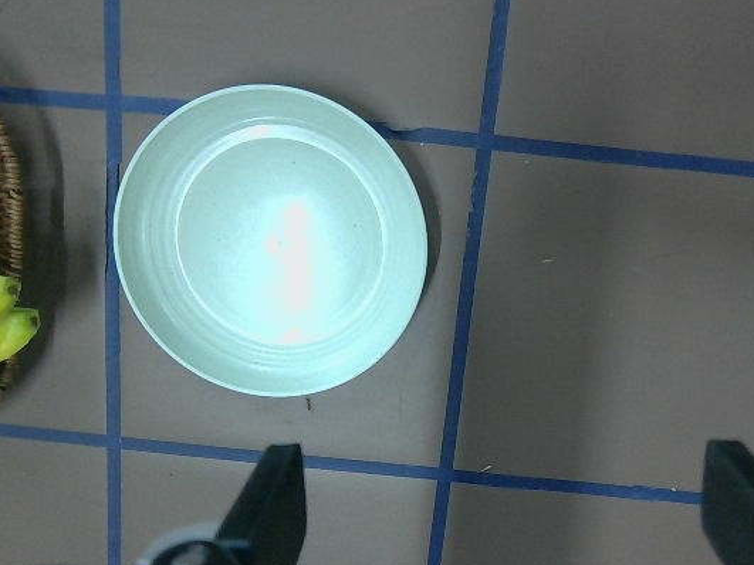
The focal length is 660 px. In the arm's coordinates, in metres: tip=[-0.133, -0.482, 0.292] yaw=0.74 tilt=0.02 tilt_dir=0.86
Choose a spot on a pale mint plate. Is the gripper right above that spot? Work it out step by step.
Pale mint plate: at (270, 233)
Spot straight below the gripper: (473, 265)
Error right in the picture ≈ -0.133 m
Error up in the picture ≈ 0.024 m
Picture right, in the arm's axes = (cos(yaw), sin(yaw)) = (cos(0.74), sin(0.74)) = (0.738, 0.674)
Picture up, in the arm's axes = (-sin(yaw), cos(yaw)) = (-0.674, 0.738)
Move = error right × picture right + error up × picture up = -0.133 × (0.738, 0.674) + 0.024 × (-0.674, 0.738) = (-0.114, -0.072) m
Goal = tip + move = (-0.133, -0.482) + (-0.114, -0.072) = (-0.247, -0.554) m
Length of the move = √((-0.114)² + (-0.072)²) = 0.135 m
Lined up (within 0.02 m)? 0.135 ≥ 0.02, so no
